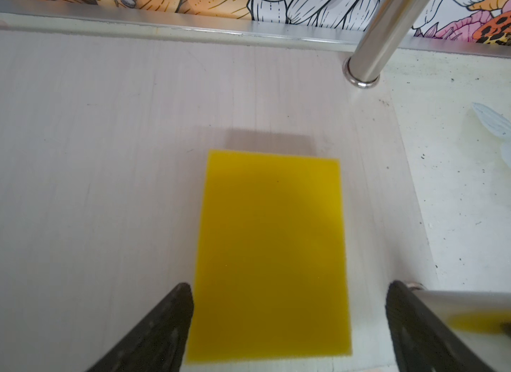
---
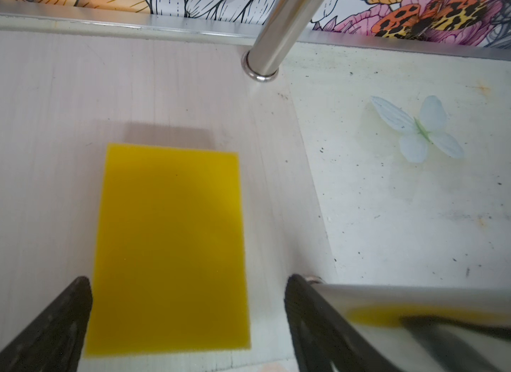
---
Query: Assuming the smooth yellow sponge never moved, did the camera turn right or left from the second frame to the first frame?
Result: left
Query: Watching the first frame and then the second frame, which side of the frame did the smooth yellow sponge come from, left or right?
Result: right
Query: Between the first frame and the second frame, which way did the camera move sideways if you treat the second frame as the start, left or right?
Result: left
